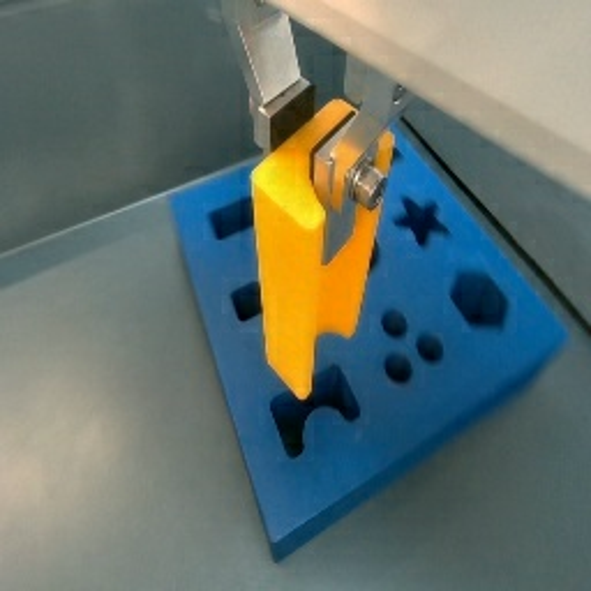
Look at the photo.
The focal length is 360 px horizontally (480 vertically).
Measured from the camera, the closer of point (x=40, y=167) and point (x=465, y=289) is point (x=465, y=289).
As far as I can tell, point (x=442, y=72) is 69 mm from the camera.
In camera coordinates, point (x=24, y=268) has a depth of 342 mm.
Comparing point (x=123, y=365) with point (x=266, y=28), the nearer to the camera is point (x=266, y=28).
The distance separating point (x=266, y=28) and point (x=326, y=192) is roughly 44 mm.
The distance from point (x=123, y=365) to point (x=465, y=289) is 280 mm.
